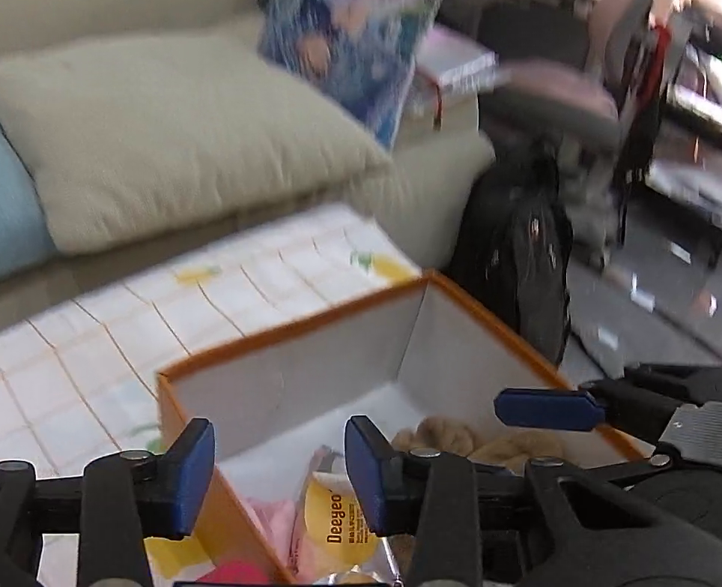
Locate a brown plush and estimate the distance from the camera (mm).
(x=437, y=435), 360 mm
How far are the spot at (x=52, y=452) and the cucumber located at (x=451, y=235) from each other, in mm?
I don't see the cucumber anywhere in the frame.
